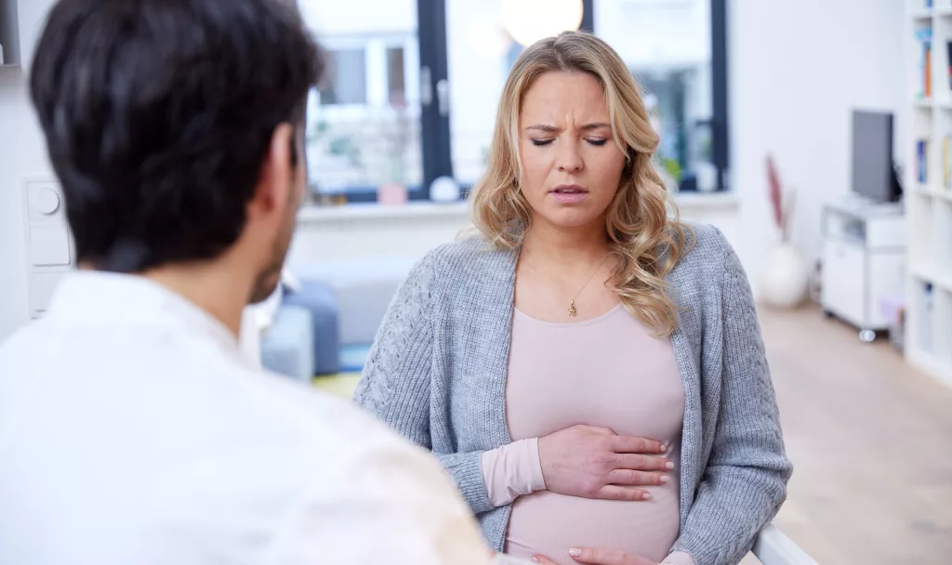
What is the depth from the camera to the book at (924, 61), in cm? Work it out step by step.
Edges: (923, 26), (923, 97)
True size across the line of sight ≈ 32.8 cm
Apparent size = 97 − 26 = 71 px
Focal length ≈ 1100 px
Depth = focal length × true size / apparent size = 1100 × 32.8 / 71 = 508.2 cm
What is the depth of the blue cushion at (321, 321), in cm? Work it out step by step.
Edges: (298, 283), (339, 369)
True size across the line of sight ≈ 35.6 cm
Apparent size = √((339 − 298)² + (369 − 283)²) = 95 px
Depth = focal length × true size / apparent size = 1100 × 35.6 / 95 = 412.2 cm
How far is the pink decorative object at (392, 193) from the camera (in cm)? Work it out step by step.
Edges: (377, 194), (407, 194)
True size across the line of sight ≈ 18.2 cm
Apparent size = 407 − 377 = 30 px
Depth = focal length × true size / apparent size = 1100 × 18.2 / 30 = 667.3 cm
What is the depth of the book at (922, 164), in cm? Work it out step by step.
Edges: (921, 139), (921, 183)
True size across the line of sight ≈ 21.3 cm
Apparent size = 183 − 139 = 44 px
Depth = focal length × true size / apparent size = 1100 × 21.3 / 44 = 532.5 cm
